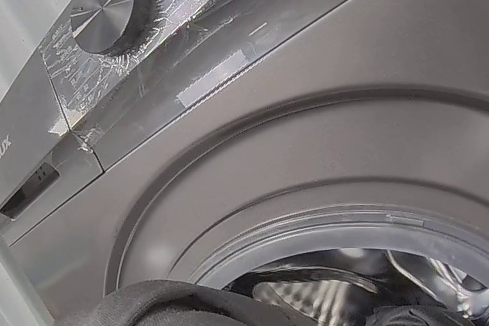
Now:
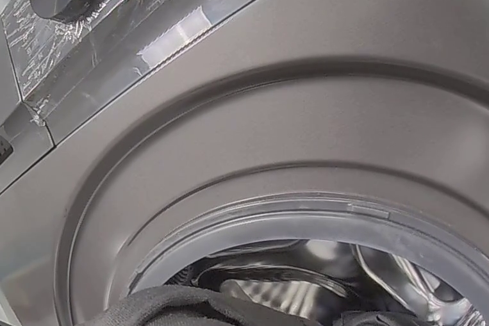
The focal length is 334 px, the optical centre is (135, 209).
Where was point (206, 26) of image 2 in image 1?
[250, 59]
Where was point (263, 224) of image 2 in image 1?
[308, 237]
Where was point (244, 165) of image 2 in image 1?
[288, 184]
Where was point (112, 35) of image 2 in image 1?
[158, 68]
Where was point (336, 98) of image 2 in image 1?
[371, 121]
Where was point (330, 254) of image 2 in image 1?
[359, 253]
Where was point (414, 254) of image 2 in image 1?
[446, 256]
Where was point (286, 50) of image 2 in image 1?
[324, 80]
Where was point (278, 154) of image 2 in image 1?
[319, 172]
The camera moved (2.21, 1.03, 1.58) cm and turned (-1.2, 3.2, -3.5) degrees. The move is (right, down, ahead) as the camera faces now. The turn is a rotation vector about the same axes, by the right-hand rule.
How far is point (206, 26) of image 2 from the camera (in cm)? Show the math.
In image 1: (250, 59)
Lens distortion: too large to triangulate
Depth ≈ 15.2 cm
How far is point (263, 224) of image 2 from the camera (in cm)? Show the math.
In image 1: (308, 237)
Lens distortion: too large to triangulate
Depth ≈ 17.9 cm
